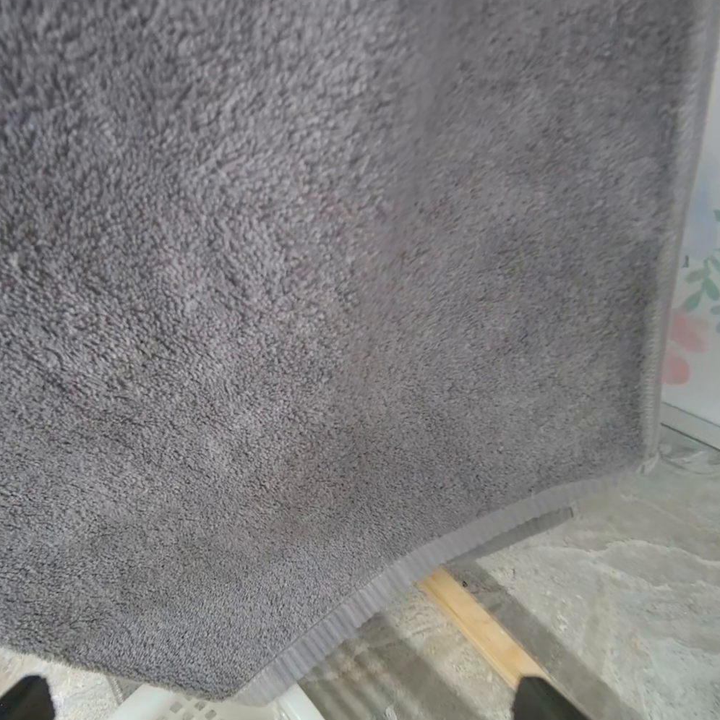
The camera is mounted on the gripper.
### If this photo were printed across a two-page spread, which page would the grey towel near 143,311 be on, right or left?
A) right B) left
B) left

### Does a rightward nudge carry the grey towel near 143,311 toward the centre or away from the centre of the image?
A) toward the centre B) away from the centre
A) toward the centre

